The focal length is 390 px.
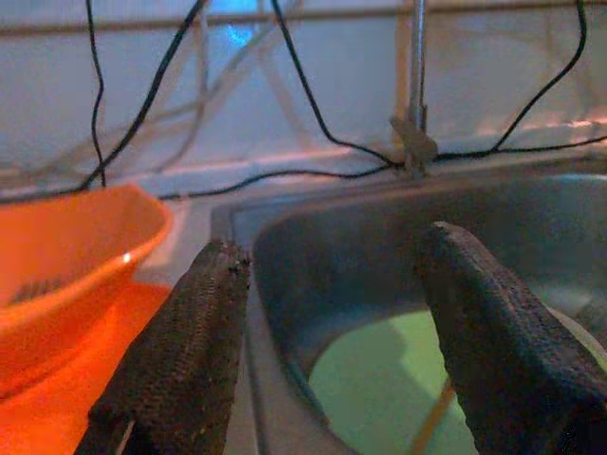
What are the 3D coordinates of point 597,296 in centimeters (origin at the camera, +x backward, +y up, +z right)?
(-49.7, -8.4, 38.4)

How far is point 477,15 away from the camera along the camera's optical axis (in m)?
0.498

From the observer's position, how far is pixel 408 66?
19.51 inches

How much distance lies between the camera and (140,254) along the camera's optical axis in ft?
0.593

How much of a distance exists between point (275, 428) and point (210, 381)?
10.1cm

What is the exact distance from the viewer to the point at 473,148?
1.863 ft

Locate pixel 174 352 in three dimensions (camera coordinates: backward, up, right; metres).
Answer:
(-0.062, -0.020, -0.021)

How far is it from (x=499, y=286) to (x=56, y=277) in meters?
0.272

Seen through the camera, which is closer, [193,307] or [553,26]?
[193,307]

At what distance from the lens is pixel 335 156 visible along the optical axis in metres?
0.516

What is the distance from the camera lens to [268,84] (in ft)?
1.547

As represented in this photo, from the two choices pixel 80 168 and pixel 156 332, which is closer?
pixel 156 332

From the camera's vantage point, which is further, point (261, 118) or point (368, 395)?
point (261, 118)

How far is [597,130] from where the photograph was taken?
1.978 feet

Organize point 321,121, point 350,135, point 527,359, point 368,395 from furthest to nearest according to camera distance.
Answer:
point 350,135 > point 321,121 > point 368,395 > point 527,359

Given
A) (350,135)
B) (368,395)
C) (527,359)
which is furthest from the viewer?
(350,135)

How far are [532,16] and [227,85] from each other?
16.77 inches

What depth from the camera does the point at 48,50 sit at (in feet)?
1.310

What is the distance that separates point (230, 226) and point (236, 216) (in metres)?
0.023

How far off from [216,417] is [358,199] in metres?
0.403

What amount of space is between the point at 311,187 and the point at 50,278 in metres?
0.309

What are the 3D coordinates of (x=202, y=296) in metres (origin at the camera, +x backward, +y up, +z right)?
(-0.074, -0.012, -0.020)

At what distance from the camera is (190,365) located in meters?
0.061
